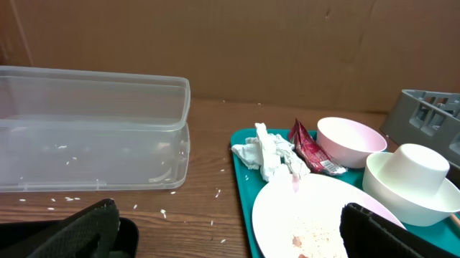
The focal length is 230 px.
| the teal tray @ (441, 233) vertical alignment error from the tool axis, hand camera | down 18.8 cm |
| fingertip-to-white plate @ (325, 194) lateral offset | right 13.1 cm |
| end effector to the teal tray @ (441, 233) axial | 14.5 cm |
